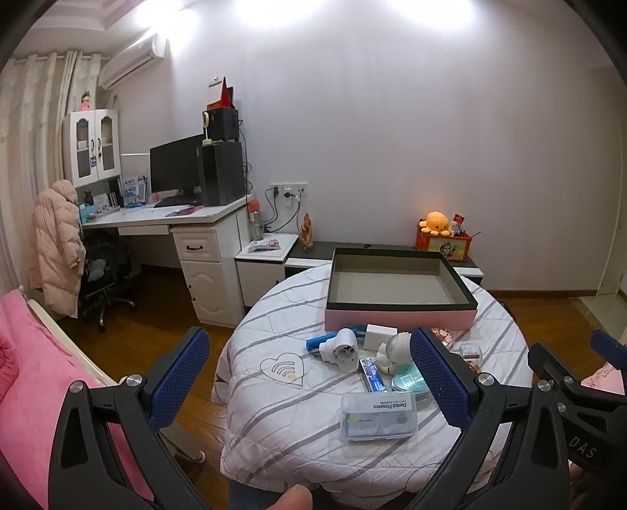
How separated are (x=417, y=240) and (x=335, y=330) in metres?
1.247

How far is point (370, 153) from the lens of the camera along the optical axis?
135.0 centimetres

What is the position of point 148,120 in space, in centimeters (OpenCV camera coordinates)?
(-135.6, -117.6, 147.4)

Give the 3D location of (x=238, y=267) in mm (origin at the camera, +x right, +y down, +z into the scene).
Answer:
(-414, 55, 1392)

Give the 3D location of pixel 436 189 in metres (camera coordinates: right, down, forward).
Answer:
(0.825, -0.441, 1.353)

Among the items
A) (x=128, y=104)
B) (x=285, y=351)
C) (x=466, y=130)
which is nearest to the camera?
(x=285, y=351)

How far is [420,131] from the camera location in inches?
48.15

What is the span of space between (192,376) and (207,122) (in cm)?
142.9

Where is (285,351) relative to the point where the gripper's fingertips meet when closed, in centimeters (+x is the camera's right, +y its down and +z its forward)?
(-3.5, 11.2, 23.1)

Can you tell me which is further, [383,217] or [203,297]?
[383,217]

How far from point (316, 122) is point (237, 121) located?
0.497m

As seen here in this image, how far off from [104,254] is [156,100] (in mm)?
1317

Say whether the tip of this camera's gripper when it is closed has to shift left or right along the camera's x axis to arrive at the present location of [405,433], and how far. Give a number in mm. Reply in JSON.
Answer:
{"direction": "right", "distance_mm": 109}

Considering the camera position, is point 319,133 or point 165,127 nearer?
point 319,133

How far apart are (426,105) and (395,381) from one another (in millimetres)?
1538

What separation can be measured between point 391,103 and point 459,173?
619 millimetres

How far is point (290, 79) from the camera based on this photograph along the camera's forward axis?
1.224 m

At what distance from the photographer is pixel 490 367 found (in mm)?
278

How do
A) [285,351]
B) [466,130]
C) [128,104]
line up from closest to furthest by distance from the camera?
[285,351], [466,130], [128,104]

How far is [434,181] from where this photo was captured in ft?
4.377

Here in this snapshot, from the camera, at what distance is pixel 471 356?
0.293 meters

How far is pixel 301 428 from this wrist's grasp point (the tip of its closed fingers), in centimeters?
20.3

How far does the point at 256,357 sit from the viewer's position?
0.347 meters

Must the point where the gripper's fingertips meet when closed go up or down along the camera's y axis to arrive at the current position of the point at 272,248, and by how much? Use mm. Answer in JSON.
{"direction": "up", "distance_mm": 91}

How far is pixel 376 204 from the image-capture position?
4.821 ft

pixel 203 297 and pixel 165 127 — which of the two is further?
pixel 165 127

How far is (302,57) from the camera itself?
1.143 m
